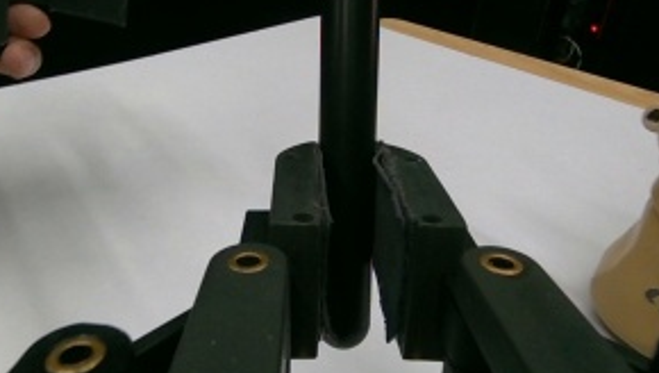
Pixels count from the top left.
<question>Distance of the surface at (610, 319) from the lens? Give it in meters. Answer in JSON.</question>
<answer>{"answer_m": 0.204}</answer>
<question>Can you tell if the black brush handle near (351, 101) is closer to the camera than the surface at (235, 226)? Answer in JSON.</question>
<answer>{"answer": true}</answer>
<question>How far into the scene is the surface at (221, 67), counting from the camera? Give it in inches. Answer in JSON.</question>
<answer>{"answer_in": 18.0}</answer>
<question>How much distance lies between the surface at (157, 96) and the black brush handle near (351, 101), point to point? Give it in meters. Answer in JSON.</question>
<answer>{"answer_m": 0.354}</answer>
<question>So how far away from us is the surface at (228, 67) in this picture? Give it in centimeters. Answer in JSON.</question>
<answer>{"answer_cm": 45.9}</answer>
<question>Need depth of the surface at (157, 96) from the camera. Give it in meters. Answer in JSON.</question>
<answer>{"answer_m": 0.402}</answer>
